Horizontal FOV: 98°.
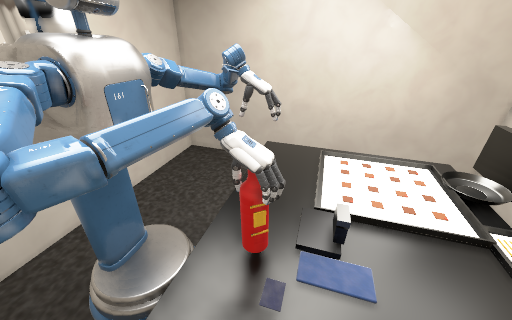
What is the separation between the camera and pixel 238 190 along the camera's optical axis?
69.5 centimetres

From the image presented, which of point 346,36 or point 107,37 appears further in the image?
point 346,36

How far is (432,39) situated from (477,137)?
3.670 feet

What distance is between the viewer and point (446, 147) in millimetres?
2415

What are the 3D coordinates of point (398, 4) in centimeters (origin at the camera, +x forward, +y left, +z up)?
(201.8, -129.0, 140.8)

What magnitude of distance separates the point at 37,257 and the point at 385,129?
3345 mm

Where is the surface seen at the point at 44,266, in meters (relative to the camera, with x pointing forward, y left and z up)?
(1.553, 1.474, -0.742)

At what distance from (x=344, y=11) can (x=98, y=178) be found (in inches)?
101.13

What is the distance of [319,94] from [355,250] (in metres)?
2.07

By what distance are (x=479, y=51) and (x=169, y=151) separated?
3384mm

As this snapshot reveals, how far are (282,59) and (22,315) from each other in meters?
2.88

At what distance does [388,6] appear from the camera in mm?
2044

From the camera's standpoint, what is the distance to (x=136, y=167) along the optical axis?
2.42 meters

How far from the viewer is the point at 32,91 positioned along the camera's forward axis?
0.53 meters

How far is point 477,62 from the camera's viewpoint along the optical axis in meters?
2.04

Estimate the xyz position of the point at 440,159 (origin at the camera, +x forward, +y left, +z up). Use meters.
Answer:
(2.485, -2.057, 0.006)

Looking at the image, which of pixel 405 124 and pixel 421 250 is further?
pixel 405 124

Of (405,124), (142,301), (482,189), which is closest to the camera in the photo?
(142,301)

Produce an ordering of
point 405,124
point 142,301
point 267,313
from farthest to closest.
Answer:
point 405,124 → point 142,301 → point 267,313

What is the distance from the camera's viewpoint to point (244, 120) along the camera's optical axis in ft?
9.77

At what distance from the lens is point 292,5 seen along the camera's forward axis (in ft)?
7.40

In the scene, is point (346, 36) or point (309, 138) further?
point (309, 138)

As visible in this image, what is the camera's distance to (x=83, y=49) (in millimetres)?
672
